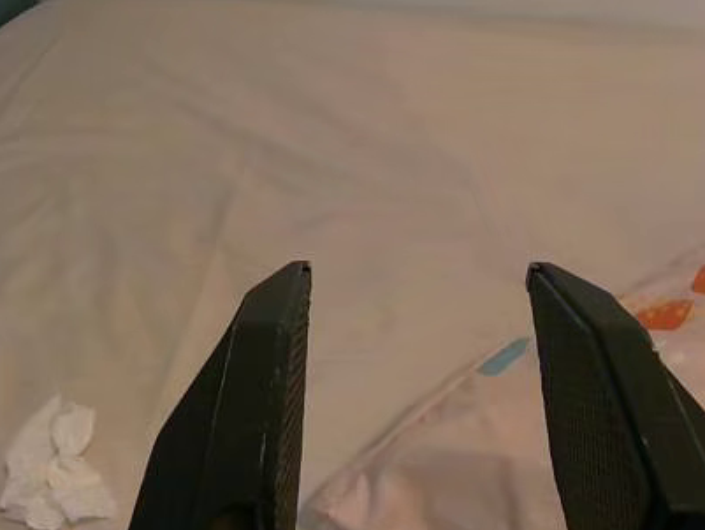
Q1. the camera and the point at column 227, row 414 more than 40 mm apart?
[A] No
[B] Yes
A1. [B]

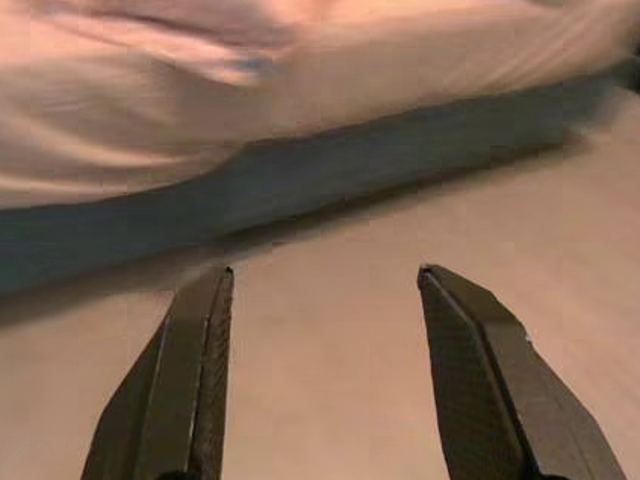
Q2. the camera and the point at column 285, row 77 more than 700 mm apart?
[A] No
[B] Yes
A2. [B]

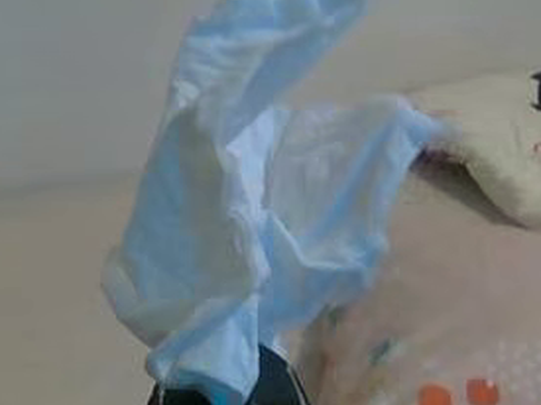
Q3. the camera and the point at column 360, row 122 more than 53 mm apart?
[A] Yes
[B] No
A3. [A]

